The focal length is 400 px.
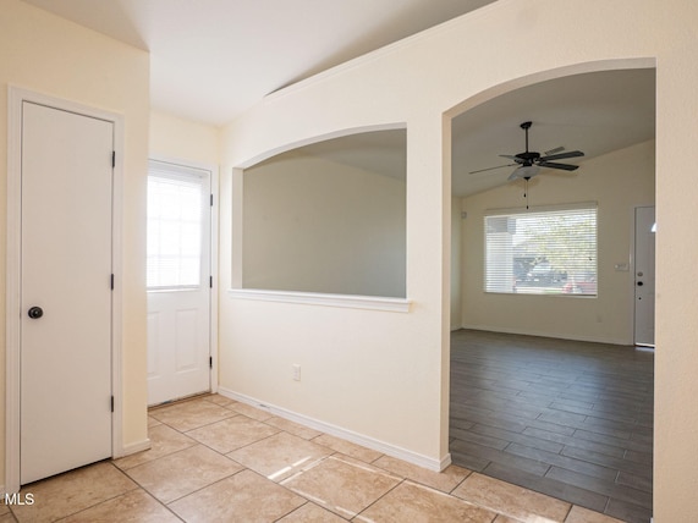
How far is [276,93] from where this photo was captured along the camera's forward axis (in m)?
3.42

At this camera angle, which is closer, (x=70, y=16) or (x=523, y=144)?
(x=70, y=16)

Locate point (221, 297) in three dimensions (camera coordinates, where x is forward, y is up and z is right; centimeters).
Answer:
(401, -36, -128)

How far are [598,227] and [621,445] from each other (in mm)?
4928

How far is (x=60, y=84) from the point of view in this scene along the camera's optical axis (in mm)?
2412

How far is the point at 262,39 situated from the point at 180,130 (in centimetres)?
144

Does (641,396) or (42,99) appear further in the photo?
(641,396)

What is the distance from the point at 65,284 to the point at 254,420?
1.76 meters

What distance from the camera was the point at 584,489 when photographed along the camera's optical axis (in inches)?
92.0

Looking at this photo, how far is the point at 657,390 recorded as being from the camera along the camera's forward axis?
1.82m

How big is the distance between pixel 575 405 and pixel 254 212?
147 inches

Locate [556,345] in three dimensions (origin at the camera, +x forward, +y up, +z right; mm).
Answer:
(6640, -1362, 3375)

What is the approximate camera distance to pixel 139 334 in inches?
109

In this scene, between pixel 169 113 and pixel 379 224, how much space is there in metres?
3.85

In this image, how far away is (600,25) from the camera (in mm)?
1926

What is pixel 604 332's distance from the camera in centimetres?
683

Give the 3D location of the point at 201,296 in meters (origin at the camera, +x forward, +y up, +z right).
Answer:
(3.94, -0.34, -1.46)

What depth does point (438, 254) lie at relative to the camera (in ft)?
8.19

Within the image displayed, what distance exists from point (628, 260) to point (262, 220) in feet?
19.4

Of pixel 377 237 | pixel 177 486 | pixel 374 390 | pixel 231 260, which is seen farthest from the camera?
pixel 377 237

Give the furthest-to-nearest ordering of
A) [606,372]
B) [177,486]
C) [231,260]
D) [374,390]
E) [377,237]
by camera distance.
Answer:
[377,237] → [606,372] → [231,260] → [374,390] → [177,486]

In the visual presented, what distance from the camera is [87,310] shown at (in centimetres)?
251
